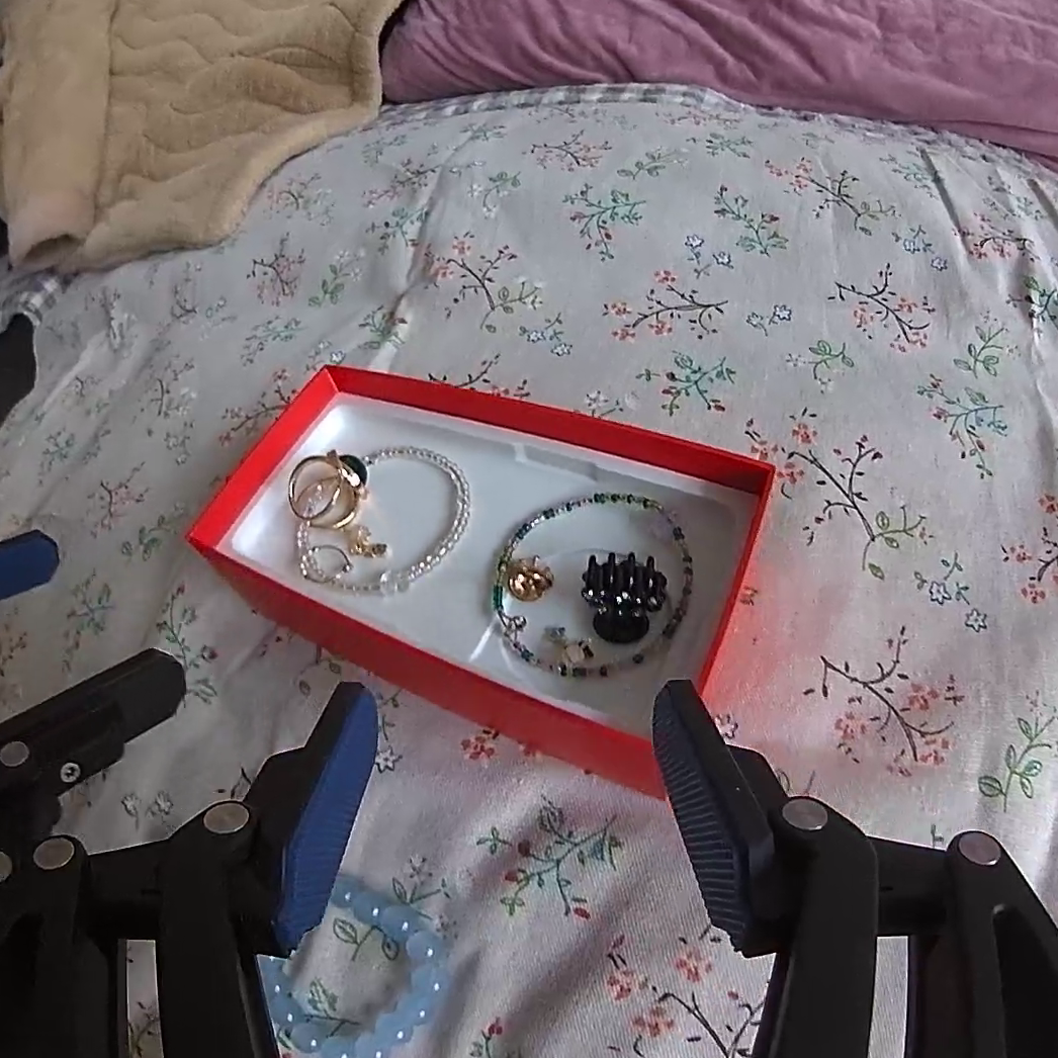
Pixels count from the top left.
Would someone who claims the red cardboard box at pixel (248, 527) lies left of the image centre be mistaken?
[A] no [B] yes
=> A
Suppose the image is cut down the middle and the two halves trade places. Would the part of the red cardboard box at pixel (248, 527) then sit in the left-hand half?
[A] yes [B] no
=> B
